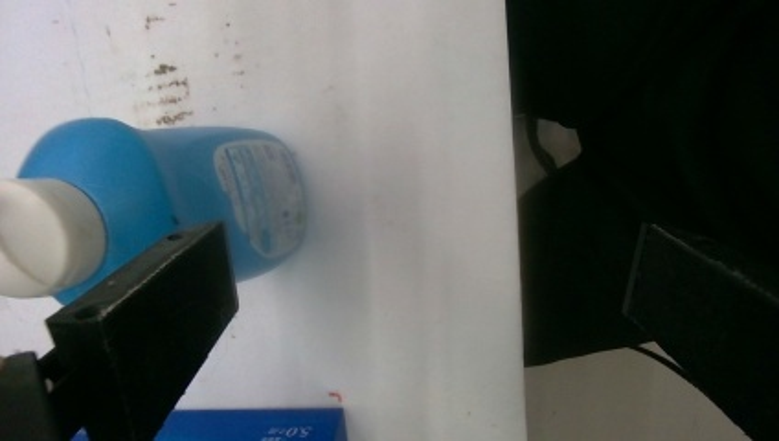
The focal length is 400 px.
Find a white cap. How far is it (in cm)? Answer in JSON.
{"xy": [46, 236], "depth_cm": 10.3}
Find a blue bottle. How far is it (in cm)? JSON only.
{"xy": [193, 197], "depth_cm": 15.2}
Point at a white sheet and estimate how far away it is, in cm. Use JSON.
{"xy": [405, 111], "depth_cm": 27.3}
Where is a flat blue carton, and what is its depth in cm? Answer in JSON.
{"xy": [256, 423], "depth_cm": 30.3}
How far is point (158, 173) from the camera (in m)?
0.133
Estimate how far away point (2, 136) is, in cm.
29.8
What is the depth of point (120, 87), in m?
0.285
